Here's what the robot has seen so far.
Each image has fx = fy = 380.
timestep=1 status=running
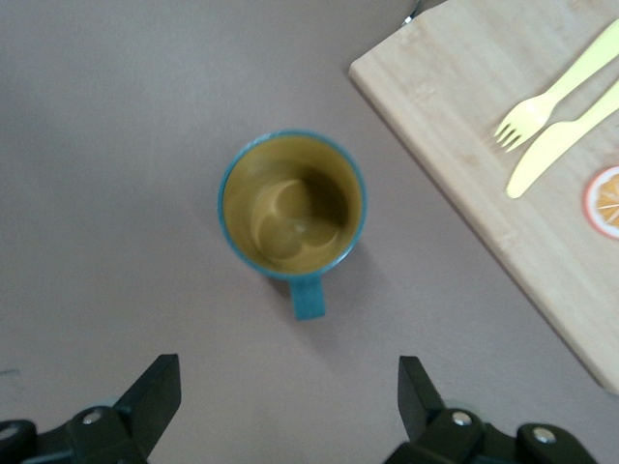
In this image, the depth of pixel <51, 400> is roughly 28.4 cm.
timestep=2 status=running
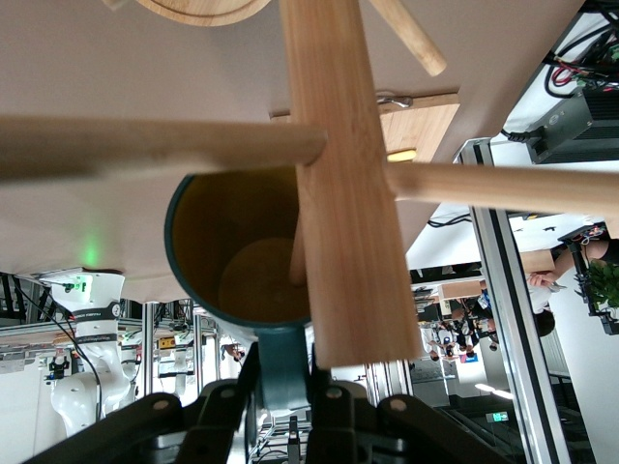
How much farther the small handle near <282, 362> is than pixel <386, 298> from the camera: 4.8 cm.
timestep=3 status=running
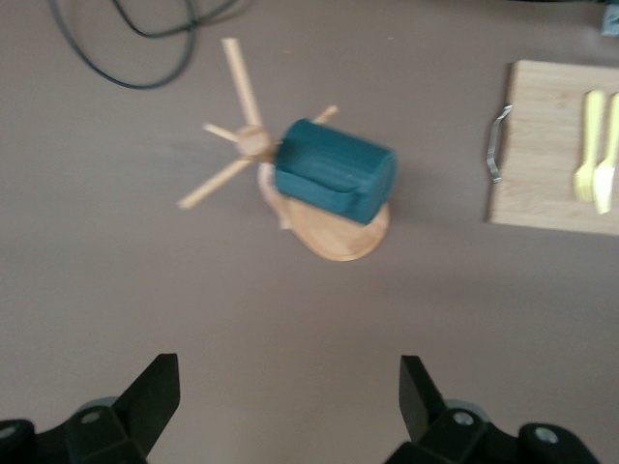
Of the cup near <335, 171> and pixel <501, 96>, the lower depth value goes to the cup near <335, 171>.
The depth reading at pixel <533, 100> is 54.5 cm.
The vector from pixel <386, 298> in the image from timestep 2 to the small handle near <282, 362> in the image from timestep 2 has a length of 6.3 cm.
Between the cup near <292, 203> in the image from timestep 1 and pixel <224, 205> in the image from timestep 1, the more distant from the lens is the cup near <292, 203> in the image from timestep 1.
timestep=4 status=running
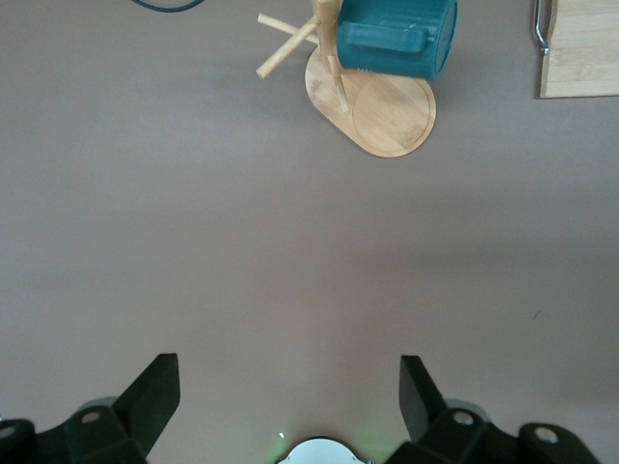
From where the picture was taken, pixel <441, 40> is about 33.9 cm away.
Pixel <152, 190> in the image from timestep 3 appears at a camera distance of 59.3 cm.
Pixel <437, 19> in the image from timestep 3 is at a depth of 54.9 cm.
